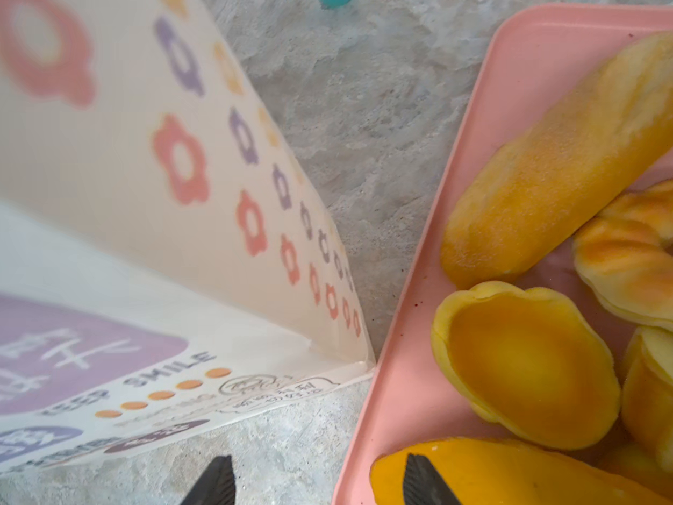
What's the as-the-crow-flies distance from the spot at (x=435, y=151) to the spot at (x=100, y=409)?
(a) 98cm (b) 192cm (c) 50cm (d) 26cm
d
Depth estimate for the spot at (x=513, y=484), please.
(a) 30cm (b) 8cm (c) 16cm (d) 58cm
c
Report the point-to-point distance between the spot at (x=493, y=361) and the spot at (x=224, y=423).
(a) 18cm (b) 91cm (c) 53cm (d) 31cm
a
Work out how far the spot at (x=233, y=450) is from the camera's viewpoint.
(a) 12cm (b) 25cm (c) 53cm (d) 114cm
b
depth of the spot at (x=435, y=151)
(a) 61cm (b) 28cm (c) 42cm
b
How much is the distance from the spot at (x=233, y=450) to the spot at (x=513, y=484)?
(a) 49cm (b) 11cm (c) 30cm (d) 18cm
d
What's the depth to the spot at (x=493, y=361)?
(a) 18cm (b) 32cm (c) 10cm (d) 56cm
a
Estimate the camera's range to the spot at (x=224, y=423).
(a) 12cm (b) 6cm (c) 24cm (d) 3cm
c
